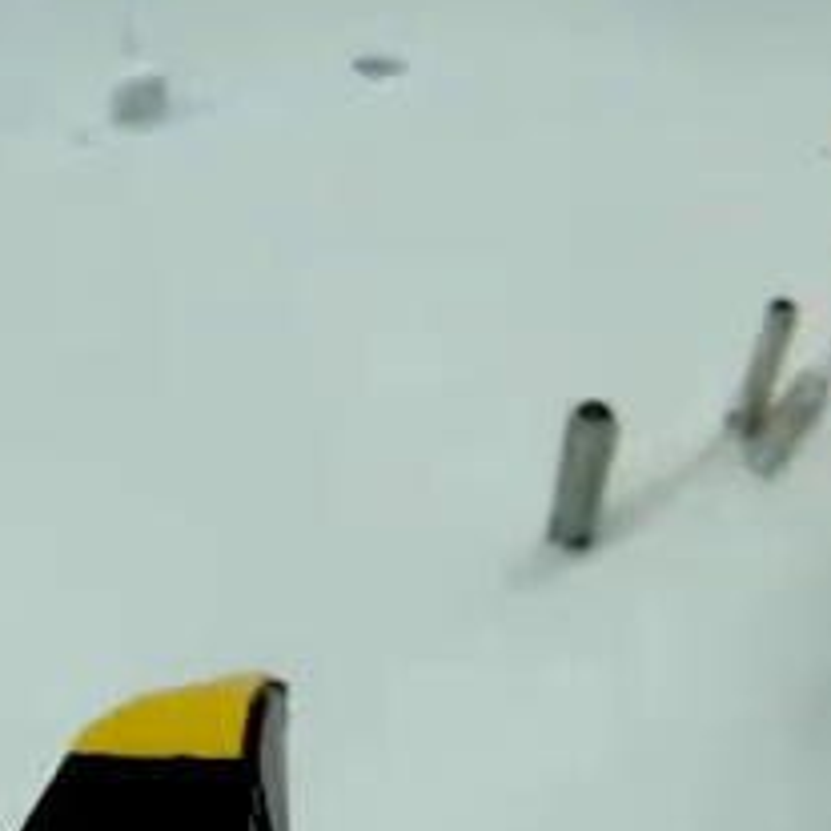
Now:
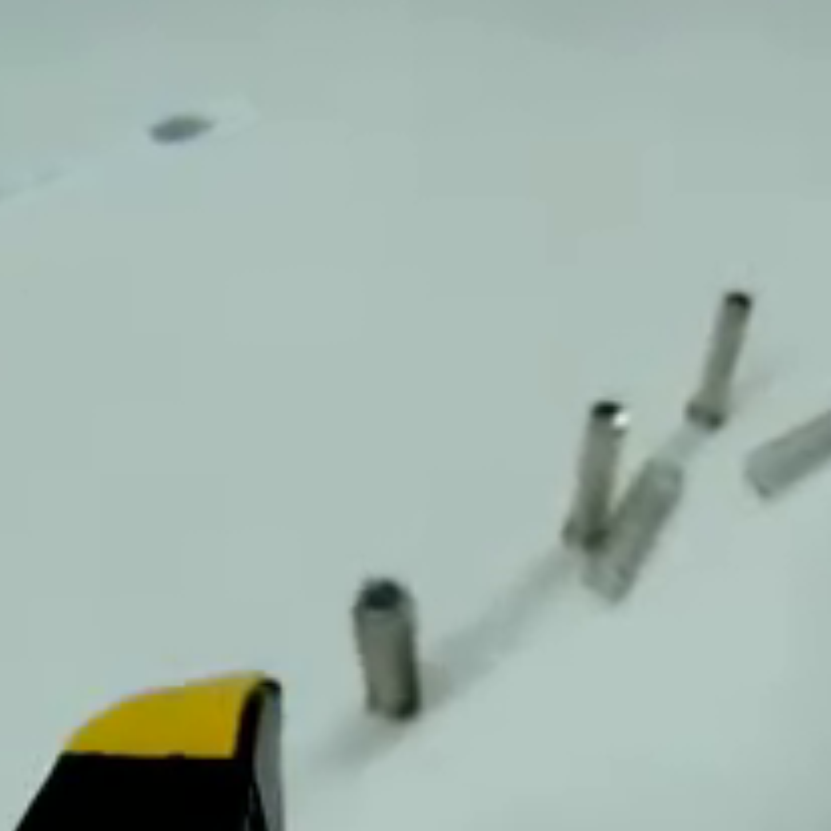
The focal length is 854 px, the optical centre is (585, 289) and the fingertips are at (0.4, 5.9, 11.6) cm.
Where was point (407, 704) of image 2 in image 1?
[583, 537]
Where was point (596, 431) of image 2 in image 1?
[770, 324]
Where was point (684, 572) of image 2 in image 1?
[827, 465]
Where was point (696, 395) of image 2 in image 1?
out of view
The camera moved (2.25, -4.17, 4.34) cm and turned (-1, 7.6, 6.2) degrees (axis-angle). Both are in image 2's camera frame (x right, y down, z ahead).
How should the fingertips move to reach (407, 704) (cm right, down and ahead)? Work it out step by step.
Same point in image 1: (583, 537)
Lens distortion: too large to triangulate
Depth by eye ≈ 21.5 cm
Right of the camera ≈ -5.0 cm
Down from the camera ≈ 11.6 cm
From the fingertips = (right, down, depth) − fingertips = (-5.0, 11.6, 21.5) − (0.4, 5.9, 11.6) = (-5.4, 5.7, 9.9) cm
Between the fingers? no
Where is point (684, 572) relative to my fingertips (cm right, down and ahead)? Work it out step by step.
Same point in image 1: (827, 465)
Lens distortion: small
With the camera's turn undone = (827, 465) rotated by (1, -7.6, -6.2) degrees = (724, 424)
Parallax in y = 424 − 572 = -148 px
Pixels from centre = 424 − 289 = 135 px
Depth = (focal length × move down − pixels from centre × move ahead) / parallax = (854 × (-4.17) − 135 × 4.34) / (-148) = (-3561.18 − 585.9) / (-148) = -4147.08 / (-148) = 28.0 cm
Right of the camera ≈ 3.4 cm
Down from the camera ≈ 9.7 cm
From the fingertips = (right, down, depth) − fingertips = (3.4, 9.7, 28.0) − (0.4, 5.9, 11.6) = (3.0, 3.8, 16.4) cm
Between the fingers? no
